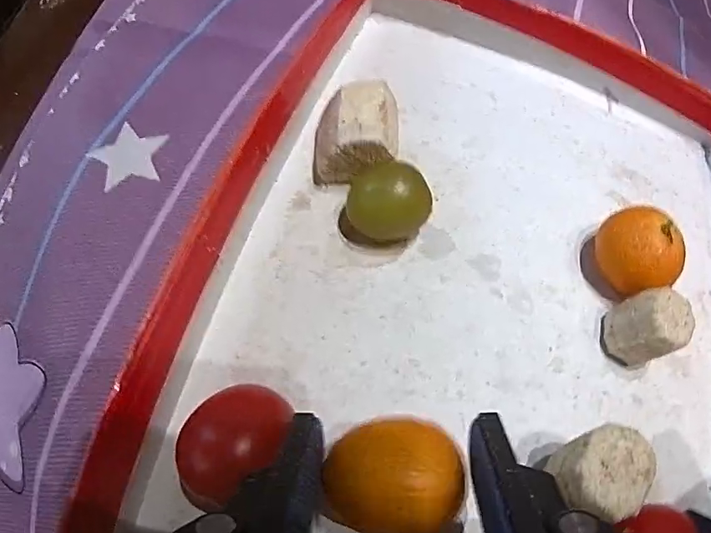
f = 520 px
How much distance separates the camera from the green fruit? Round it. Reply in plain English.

It's 6 inches away.

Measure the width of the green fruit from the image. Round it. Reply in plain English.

About 1 inch across.

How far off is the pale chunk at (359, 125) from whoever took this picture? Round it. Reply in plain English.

Its depth is about 6 inches.

